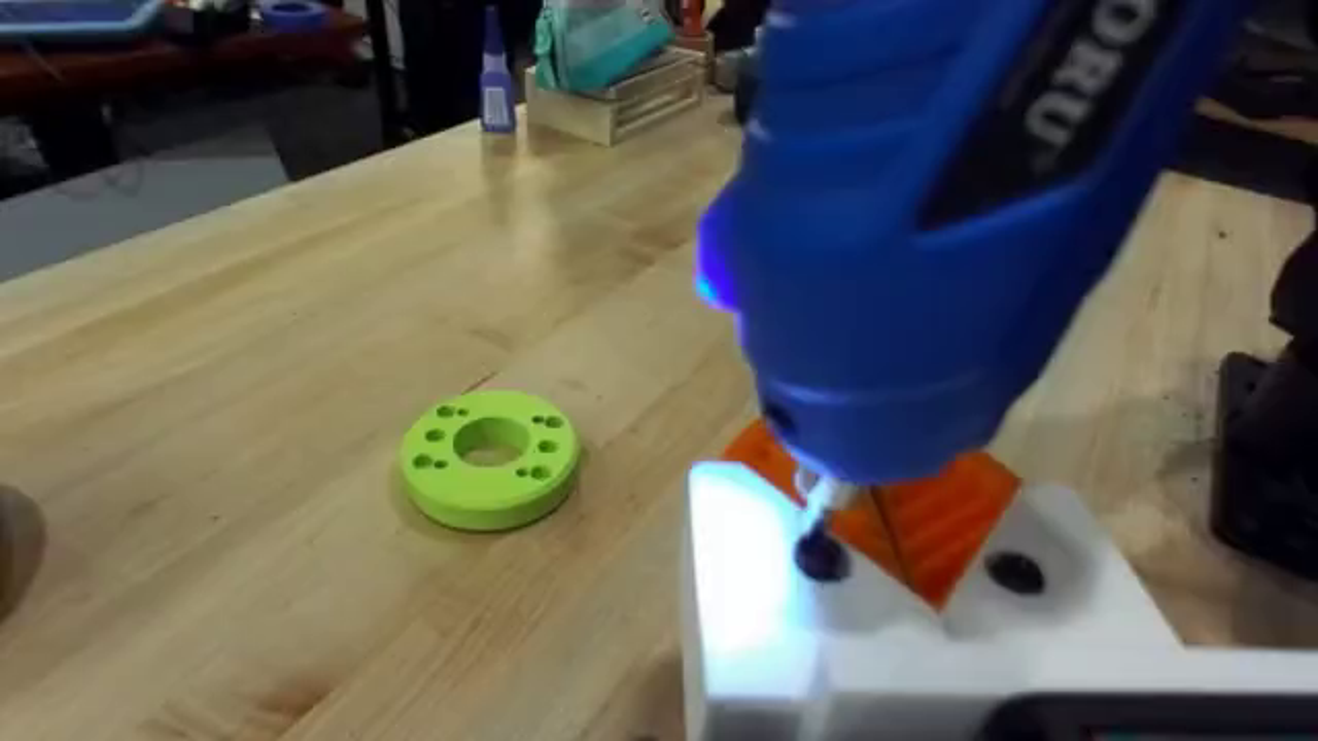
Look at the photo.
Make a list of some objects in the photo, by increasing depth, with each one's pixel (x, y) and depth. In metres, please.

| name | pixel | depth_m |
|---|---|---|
| green plastic disc | [476, 460] | 0.397 |
| teal plastic package | [583, 46] | 0.698 |
| blue glue bottle | [497, 91] | 0.760 |
| wooden crate | [672, 83] | 0.844 |

